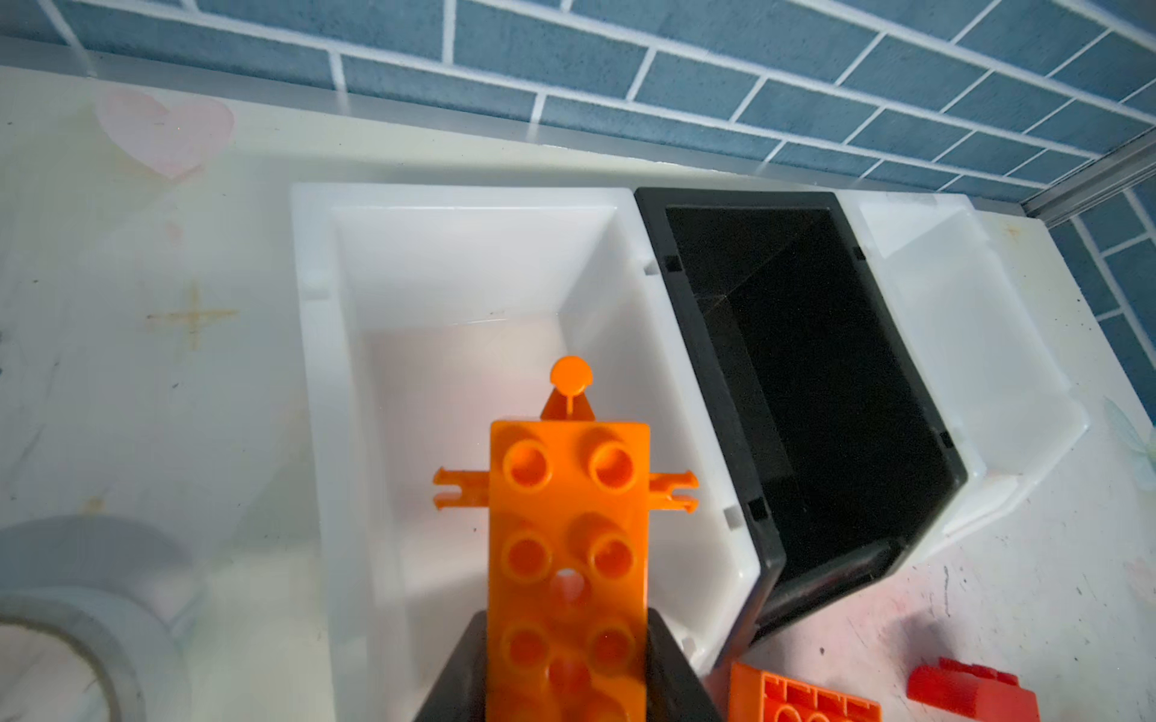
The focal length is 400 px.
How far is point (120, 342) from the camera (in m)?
0.162
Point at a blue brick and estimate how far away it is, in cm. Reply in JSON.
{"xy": [519, 46], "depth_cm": 24.4}
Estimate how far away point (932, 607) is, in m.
0.249
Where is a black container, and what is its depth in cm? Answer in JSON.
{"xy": [825, 417], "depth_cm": 22.1}
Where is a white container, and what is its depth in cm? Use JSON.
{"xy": [997, 384], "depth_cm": 24.4}
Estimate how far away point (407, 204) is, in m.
0.132
